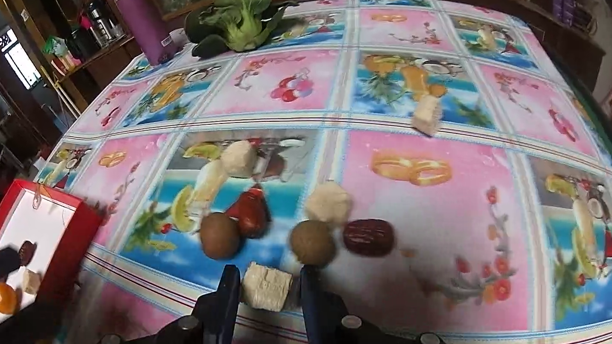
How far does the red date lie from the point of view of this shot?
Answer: roughly 116mm
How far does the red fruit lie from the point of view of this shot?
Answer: roughly 143mm
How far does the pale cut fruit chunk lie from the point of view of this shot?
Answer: roughly 107mm
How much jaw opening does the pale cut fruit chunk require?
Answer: roughly 20mm
